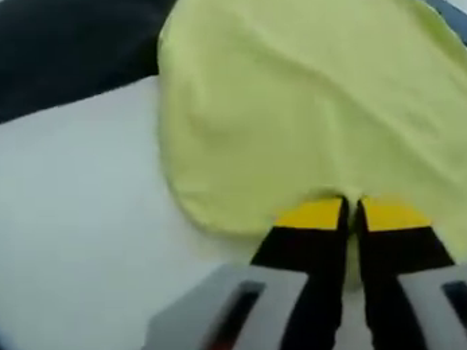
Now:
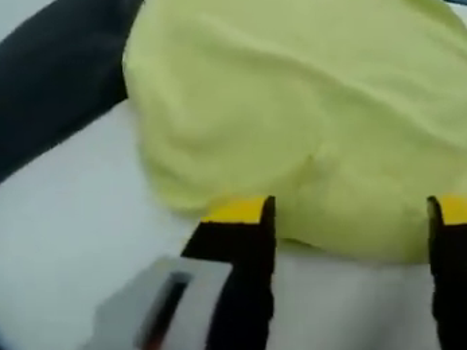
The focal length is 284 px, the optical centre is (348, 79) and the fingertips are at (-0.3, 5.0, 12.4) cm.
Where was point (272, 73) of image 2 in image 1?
[298, 82]
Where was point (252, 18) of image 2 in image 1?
[288, 26]
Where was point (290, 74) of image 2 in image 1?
[314, 87]
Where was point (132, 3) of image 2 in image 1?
out of view
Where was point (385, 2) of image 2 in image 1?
[411, 36]
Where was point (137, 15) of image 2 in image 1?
out of view
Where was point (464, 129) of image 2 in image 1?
[463, 171]
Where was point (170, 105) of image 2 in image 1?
[196, 91]
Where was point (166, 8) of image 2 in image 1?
out of view
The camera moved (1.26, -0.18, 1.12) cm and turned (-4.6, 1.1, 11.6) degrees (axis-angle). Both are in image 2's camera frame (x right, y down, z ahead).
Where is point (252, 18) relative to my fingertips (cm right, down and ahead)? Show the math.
Match in image 1: (288, 26)
Lens distortion: too large to triangulate
Depth by eye ≈ 21.5 cm
Right of the camera ≈ -7.7 cm
Down from the camera ≈ -4.9 cm
Offset = (right, down, depth) - fingertips = (-7.7, -4.9, 21.5) - (-0.3, 5.0, 12.4) = (-7.4, -9.9, 9.1) cm
Would closing now pinch that exact spot? no
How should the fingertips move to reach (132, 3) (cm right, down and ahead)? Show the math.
Match in image 1: out of view, so can't triangulate
Depth by eye ≈ 16.9 cm
Right of the camera ≈ -17.0 cm
Down from the camera ≈ -5.9 cm
Offset = (right, down, depth) - fingertips = (-17.0, -5.9, 16.9) - (-0.3, 5.0, 12.4) = (-16.7, -10.9, 4.5) cm
Would closing now pinch that exact spot? no
